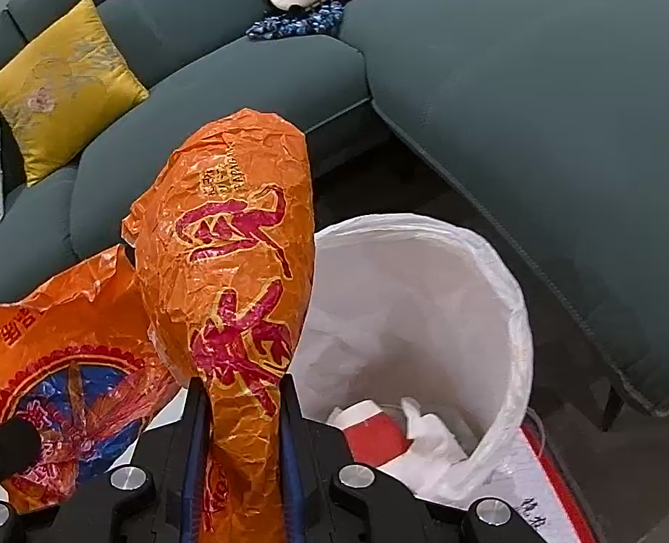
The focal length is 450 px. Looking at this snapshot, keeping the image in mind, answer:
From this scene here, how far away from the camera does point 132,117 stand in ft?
3.13

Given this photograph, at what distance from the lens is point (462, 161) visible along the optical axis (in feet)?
1.94

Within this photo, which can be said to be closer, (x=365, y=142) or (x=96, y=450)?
(x=96, y=450)

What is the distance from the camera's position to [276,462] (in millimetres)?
97

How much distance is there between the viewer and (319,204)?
1168mm

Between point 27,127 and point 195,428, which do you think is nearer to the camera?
point 195,428

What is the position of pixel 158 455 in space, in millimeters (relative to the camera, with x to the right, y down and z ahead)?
(-35, 38, 81)

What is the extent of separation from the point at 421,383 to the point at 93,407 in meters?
0.39

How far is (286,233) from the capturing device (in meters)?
0.12

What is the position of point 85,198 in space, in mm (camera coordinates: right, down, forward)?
(-522, -160, 841)

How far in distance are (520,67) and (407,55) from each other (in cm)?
22.1

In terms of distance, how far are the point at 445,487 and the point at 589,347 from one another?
0.30m

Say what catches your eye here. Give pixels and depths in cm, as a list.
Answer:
- white-lined bin (471, 295): 36.0 cm

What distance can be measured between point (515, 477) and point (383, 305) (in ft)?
0.84

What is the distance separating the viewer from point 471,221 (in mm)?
982

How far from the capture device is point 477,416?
0.41 meters

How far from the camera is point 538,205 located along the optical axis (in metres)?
0.48

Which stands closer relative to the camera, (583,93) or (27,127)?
(583,93)
